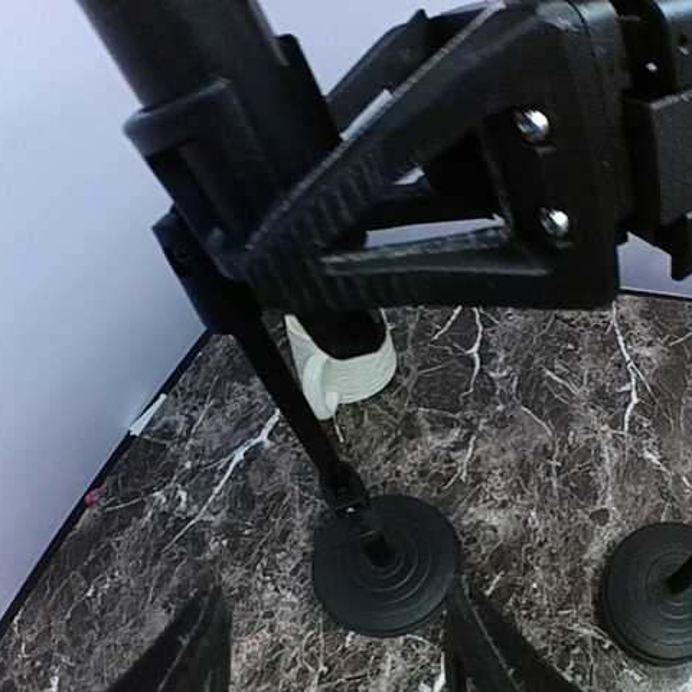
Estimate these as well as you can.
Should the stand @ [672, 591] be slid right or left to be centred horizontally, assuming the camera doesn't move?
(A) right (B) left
B
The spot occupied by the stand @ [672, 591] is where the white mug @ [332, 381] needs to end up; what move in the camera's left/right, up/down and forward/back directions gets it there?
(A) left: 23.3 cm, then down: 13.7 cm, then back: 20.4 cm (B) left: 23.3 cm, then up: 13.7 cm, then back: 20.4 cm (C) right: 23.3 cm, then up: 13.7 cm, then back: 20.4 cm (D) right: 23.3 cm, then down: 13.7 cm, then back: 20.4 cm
D
